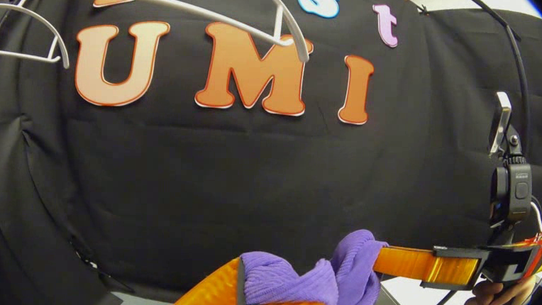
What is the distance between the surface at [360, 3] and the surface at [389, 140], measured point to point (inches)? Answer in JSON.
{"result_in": 25}
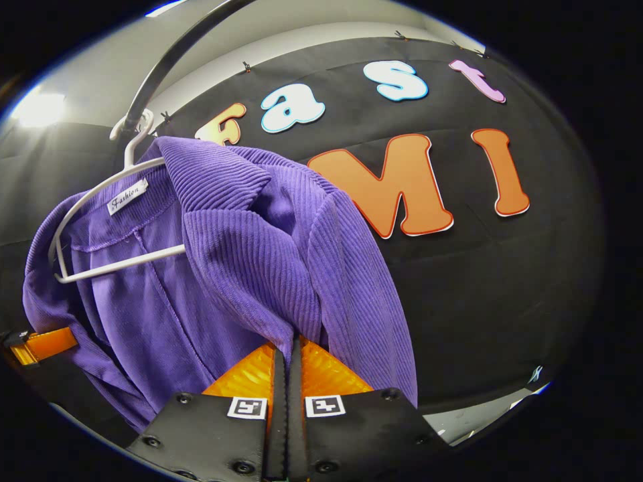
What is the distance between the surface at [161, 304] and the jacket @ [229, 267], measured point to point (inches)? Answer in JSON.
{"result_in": 5}
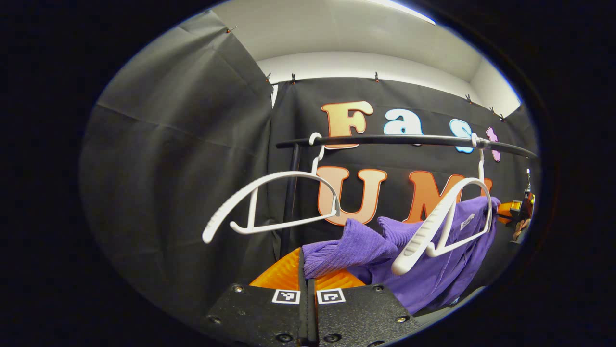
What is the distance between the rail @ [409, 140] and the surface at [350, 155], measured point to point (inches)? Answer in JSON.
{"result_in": 21}
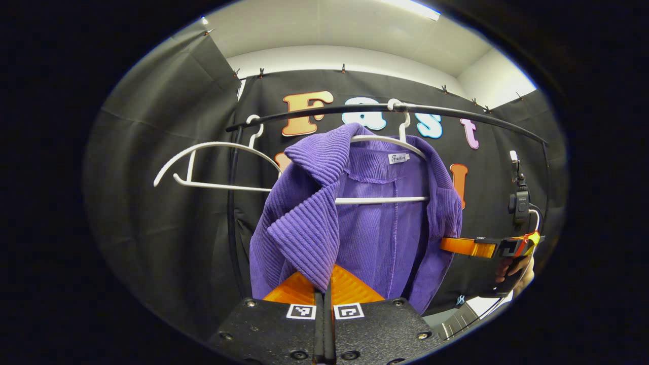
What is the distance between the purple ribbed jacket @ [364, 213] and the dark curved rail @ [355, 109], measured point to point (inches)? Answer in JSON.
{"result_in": 8}
